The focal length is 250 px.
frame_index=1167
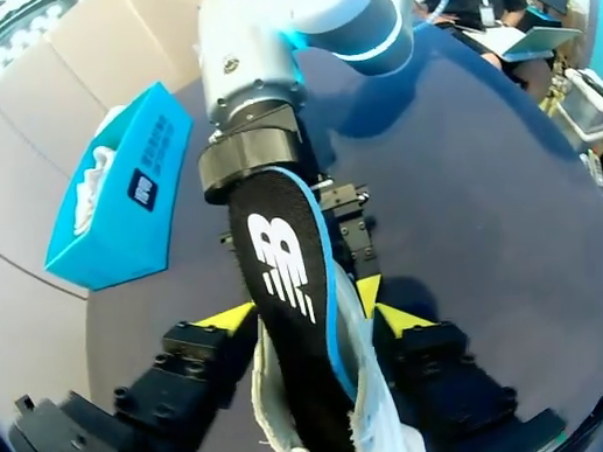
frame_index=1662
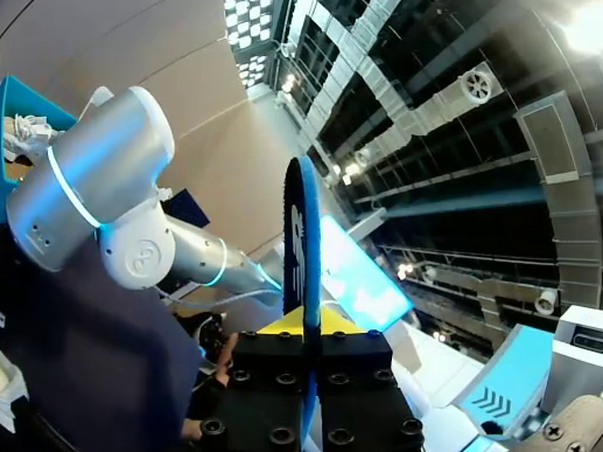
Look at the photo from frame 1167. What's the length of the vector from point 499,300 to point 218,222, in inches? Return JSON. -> {"estimate_in": 13.7}
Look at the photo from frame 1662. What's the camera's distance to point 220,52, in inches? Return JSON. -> {"estimate_in": 74.0}
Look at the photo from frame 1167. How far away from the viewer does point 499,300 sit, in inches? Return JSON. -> {"estimate_in": 6.7}
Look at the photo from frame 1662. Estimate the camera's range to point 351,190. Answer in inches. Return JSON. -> {"estimate_in": 335.1}
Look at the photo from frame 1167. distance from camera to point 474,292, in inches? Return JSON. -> {"estimate_in": 7.2}
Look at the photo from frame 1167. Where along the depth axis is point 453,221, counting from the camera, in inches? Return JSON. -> {"estimate_in": 8.6}
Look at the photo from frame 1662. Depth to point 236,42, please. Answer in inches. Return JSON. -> {"estimate_in": 195.8}
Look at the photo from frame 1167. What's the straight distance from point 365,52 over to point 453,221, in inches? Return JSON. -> {"estimate_in": 7.9}
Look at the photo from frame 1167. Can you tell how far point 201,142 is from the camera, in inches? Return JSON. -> {"estimate_in": 17.5}
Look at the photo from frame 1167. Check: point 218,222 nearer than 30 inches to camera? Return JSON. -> {"estimate": true}
